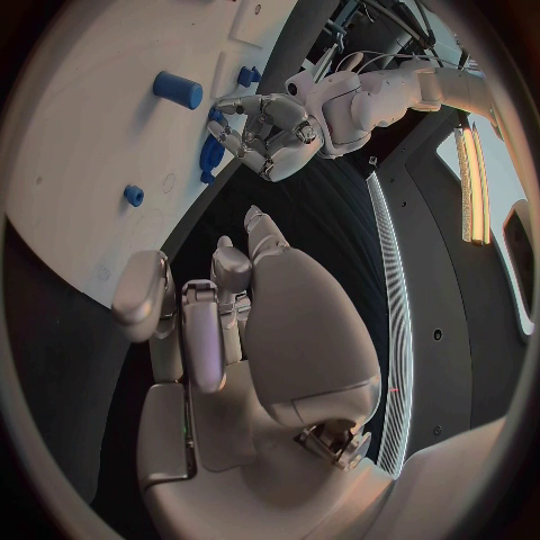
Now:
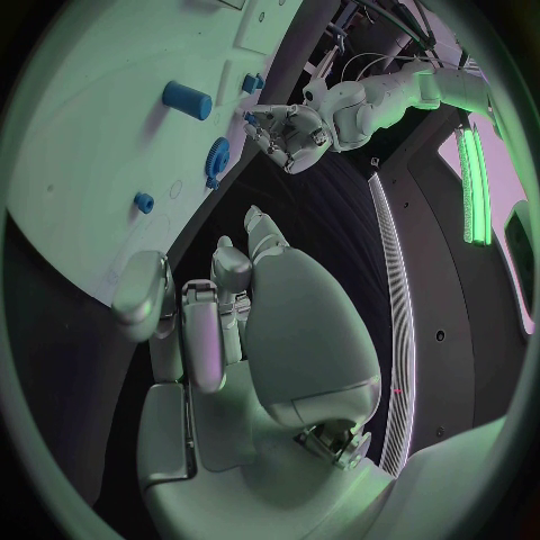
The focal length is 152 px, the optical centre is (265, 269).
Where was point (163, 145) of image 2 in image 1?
[154, 137]
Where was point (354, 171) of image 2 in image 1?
[353, 170]
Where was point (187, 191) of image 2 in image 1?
[180, 186]
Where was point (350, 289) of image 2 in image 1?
[347, 288]
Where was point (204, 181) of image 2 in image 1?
[198, 176]
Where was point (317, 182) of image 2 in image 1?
[315, 181]
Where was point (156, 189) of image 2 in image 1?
[147, 182]
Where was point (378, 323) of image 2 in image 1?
[377, 323]
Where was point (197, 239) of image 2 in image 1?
[192, 235]
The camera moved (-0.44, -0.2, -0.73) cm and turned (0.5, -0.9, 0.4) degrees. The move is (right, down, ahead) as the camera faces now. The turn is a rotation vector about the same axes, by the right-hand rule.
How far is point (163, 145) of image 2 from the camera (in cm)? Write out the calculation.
In image 1: (154, 137)
Lens distortion: too large to triangulate
Estimated depth ≈ 10.7 cm
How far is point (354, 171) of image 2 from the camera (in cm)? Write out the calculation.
In image 1: (353, 170)
Lens distortion: too large to triangulate
Estimated depth ≈ 214.9 cm
